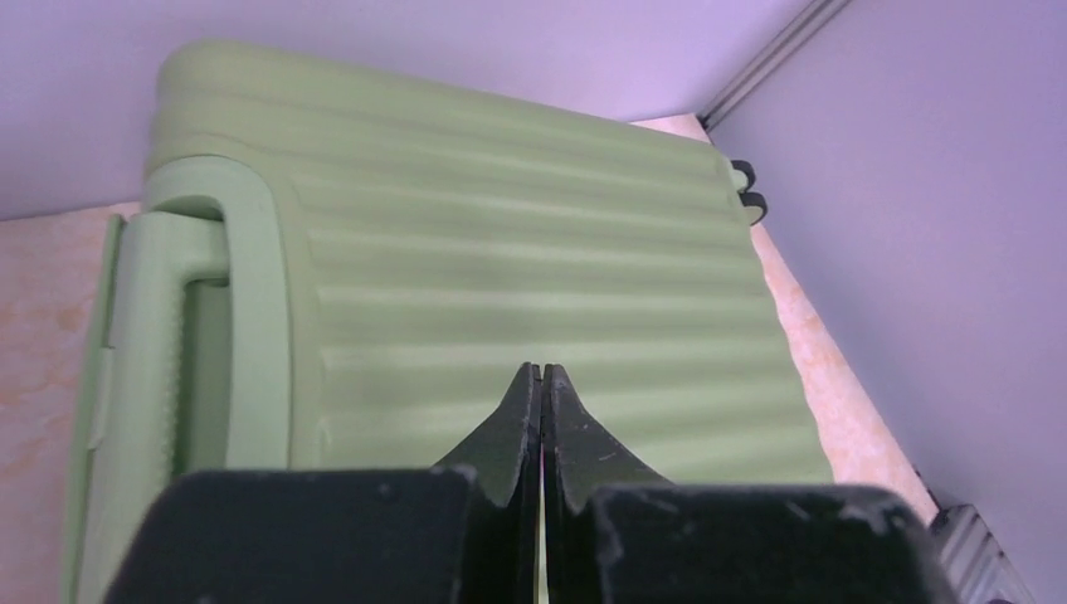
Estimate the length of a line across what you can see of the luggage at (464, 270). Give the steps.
Physical span ≈ 39.4 cm
Endpoints: (89, 331), (746, 225)
Span in the image = sqrt((746 - 89)^2 + (331 - 225)^2) = 665 px
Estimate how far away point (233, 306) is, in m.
0.23
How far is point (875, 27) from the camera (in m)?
0.71
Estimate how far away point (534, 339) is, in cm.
29.1
